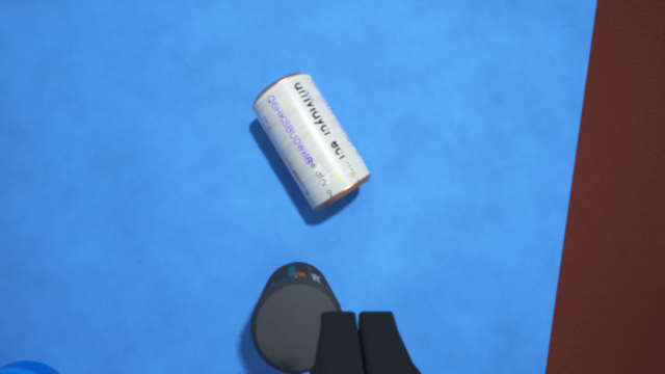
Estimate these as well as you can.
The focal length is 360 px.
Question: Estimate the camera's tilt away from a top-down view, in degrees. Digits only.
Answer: 8

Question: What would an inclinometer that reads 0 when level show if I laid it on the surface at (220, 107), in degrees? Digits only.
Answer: 0

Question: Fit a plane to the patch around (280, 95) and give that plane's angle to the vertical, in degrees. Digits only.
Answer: 78

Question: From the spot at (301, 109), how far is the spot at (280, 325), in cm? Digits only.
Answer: 18.2

